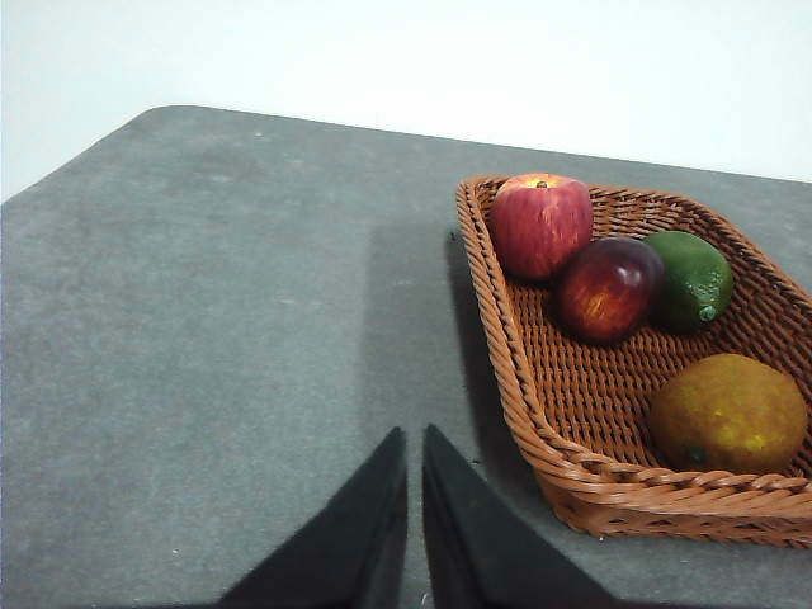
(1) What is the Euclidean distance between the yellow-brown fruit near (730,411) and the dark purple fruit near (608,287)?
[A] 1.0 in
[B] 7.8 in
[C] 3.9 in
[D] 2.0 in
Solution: C
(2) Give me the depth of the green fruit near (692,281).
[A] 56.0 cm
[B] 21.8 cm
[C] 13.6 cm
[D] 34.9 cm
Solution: D
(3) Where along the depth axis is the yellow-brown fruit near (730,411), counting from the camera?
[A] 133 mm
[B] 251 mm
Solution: B
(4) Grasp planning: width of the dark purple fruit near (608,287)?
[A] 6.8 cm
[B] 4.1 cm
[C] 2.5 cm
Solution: A
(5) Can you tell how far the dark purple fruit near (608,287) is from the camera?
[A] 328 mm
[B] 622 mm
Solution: A
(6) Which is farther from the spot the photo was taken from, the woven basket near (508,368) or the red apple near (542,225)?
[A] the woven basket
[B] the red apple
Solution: B
